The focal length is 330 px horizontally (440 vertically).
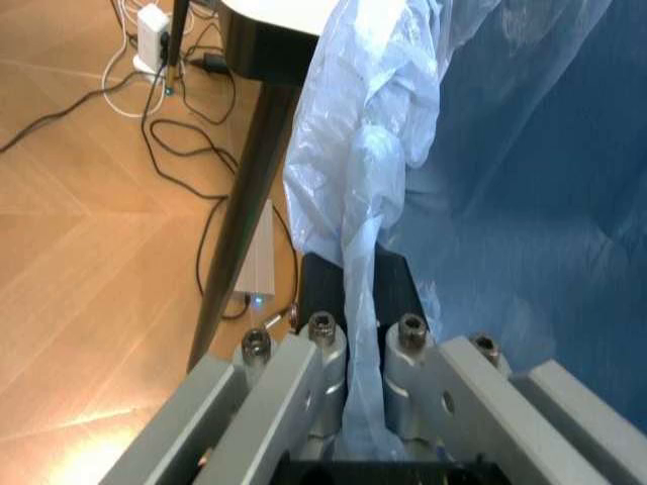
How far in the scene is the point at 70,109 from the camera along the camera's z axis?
0.95m

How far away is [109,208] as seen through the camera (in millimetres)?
890

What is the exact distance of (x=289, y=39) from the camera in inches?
8.61

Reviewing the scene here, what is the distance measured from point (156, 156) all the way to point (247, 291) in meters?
0.44

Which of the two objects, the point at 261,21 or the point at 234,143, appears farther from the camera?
the point at 234,143

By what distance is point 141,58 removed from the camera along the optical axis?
1.09 meters

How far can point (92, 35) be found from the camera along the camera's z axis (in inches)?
42.71

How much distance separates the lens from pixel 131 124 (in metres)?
1.02

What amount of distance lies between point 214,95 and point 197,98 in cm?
6.5

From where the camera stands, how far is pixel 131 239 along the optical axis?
2.886ft

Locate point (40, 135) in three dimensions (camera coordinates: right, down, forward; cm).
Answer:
(-77.7, -22.4, 89.0)

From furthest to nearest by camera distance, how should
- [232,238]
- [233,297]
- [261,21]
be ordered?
[233,297]
[232,238]
[261,21]

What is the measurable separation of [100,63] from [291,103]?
3.505ft

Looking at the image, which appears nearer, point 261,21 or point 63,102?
point 261,21

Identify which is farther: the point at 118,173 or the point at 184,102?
the point at 184,102

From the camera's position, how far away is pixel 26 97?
91.6cm

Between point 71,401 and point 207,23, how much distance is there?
113.0 cm

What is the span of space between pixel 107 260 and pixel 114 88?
1.545 ft

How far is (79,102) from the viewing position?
3.196 feet

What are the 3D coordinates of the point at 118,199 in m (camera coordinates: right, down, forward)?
(-0.571, -0.094, 0.908)

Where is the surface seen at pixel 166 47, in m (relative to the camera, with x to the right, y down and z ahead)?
(-0.510, -0.481, 1.059)

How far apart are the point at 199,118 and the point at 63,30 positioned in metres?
0.46

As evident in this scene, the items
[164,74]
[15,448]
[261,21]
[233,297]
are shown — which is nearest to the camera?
[261,21]
